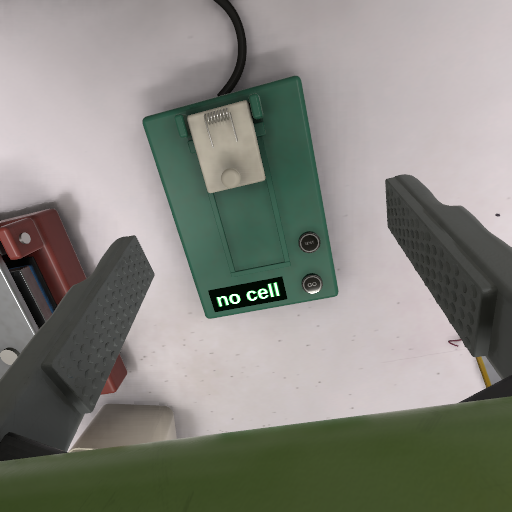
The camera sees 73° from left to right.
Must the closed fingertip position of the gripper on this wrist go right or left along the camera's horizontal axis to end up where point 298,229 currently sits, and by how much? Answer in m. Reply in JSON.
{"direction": "right", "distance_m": 0.029}

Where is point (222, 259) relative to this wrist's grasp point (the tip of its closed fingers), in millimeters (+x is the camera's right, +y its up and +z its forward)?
(-27, -13, 117)

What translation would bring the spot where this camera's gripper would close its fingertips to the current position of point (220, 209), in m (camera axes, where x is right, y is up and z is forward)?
(-0.027, 0.023, 0.103)

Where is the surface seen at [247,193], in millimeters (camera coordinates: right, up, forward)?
(-6, 44, 244)

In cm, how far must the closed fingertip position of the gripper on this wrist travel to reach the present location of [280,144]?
10.7

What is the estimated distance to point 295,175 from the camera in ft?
0.777

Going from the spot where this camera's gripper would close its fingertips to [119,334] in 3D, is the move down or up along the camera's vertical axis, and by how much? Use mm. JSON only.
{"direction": "down", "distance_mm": 38}

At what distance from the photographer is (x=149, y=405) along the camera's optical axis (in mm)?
356

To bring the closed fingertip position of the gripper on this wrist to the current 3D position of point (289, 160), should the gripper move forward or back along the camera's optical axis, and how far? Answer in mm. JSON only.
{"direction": "forward", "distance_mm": 88}

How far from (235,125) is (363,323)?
201mm

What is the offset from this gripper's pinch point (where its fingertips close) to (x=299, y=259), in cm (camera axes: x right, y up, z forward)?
(3.1, -1.3, 11.2)

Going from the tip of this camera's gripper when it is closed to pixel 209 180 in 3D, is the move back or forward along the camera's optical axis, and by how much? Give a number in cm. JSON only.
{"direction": "forward", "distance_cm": 8.2}

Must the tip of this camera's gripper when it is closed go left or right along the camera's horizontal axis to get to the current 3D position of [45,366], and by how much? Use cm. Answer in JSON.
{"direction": "left", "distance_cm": 5.6}

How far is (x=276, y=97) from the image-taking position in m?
0.221

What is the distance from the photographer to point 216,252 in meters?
0.261

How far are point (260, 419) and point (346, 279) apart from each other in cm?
17.6

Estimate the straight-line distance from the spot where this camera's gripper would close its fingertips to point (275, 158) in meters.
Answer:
0.105

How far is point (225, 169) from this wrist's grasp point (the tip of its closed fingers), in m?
0.093

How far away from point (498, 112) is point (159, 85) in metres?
0.242

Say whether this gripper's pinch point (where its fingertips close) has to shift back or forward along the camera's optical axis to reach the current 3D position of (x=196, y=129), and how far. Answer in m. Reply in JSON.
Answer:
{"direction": "forward", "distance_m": 0.071}
